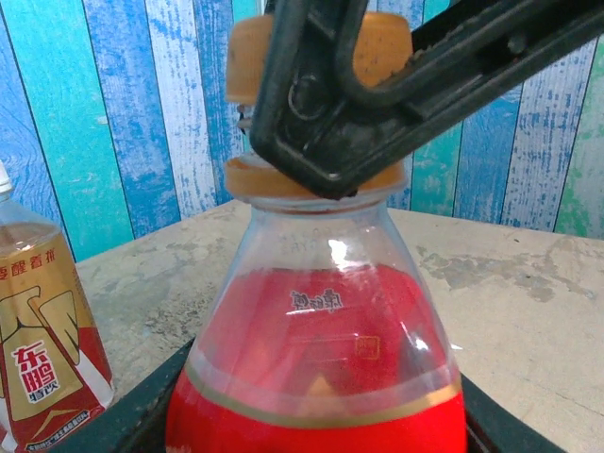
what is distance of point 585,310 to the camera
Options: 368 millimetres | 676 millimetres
368 millimetres
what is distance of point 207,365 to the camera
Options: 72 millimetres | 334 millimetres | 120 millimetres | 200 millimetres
72 millimetres
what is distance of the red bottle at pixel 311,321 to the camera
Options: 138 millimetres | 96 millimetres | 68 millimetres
68 millimetres
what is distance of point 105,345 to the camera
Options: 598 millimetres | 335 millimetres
335 millimetres
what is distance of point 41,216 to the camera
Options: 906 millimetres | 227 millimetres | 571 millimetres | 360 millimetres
227 millimetres
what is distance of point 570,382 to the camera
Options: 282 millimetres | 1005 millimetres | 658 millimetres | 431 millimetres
282 millimetres
